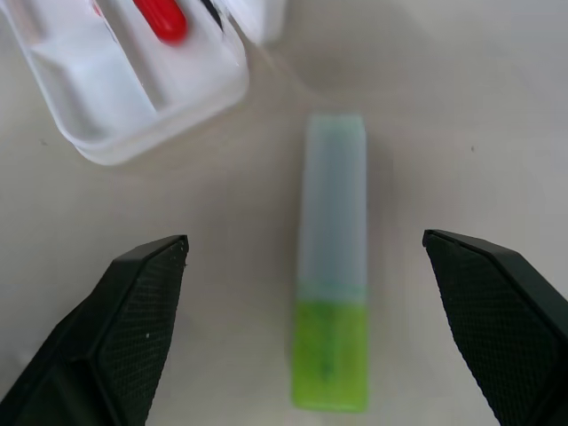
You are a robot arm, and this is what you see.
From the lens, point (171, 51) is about 15.5 cm away.
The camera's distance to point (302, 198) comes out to 13.7 cm.
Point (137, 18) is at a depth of 16.0 cm.
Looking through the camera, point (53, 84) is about 14.7 cm away.
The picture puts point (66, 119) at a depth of 14.0 cm.
